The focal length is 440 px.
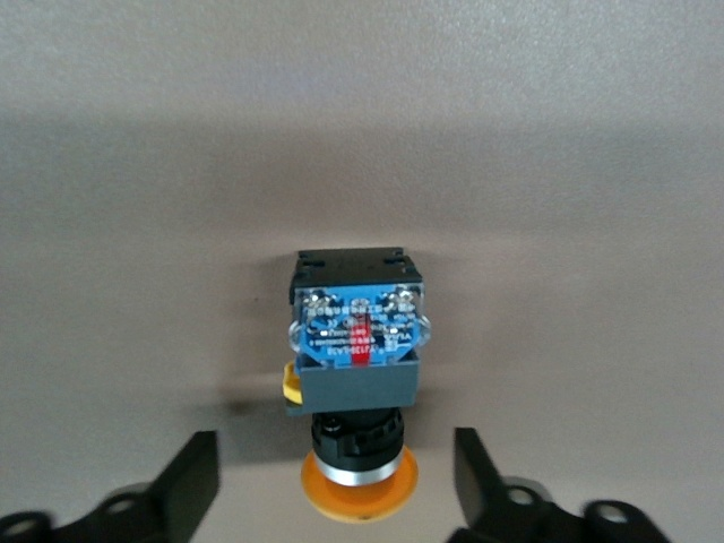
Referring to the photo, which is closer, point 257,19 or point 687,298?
point 257,19

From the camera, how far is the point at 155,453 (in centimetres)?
15.3

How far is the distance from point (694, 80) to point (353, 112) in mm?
99

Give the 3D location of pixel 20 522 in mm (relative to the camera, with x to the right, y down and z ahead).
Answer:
(-77, 55, 97)

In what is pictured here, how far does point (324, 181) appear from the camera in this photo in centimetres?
12.4

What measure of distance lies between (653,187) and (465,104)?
0.068 meters

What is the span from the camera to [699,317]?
15.9 centimetres

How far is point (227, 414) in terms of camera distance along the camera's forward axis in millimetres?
150

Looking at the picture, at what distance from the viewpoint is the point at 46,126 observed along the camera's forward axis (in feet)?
0.360

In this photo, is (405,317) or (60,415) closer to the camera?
(405,317)

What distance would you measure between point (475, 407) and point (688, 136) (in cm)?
11.2

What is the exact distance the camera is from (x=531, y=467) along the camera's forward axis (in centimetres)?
17.9

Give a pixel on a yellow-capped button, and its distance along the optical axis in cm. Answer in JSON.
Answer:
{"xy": [356, 362], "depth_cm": 11.7}

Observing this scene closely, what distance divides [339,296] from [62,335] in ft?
0.290

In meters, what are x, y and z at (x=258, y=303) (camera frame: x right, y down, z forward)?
(-0.033, 0.008, 0.136)

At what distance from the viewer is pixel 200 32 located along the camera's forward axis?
4.17 inches

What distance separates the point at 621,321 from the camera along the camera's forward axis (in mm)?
155

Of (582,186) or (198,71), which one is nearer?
(198,71)
